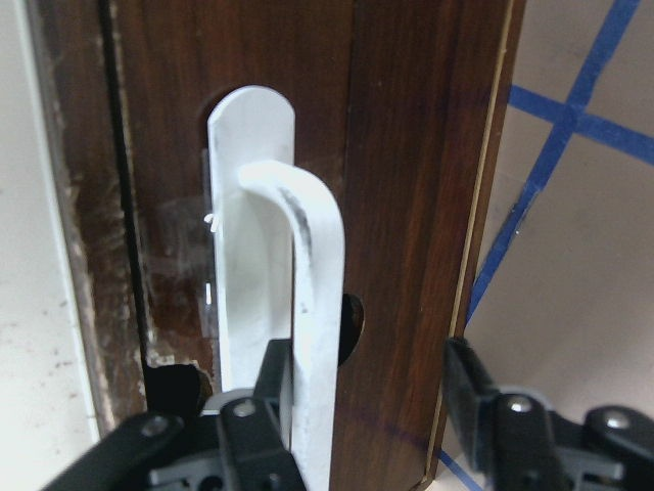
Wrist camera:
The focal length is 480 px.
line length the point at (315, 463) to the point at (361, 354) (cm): 7.2
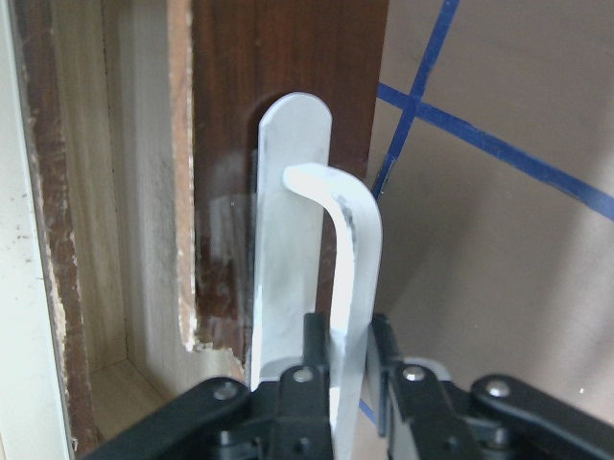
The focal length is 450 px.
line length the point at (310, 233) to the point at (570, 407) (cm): 8.5
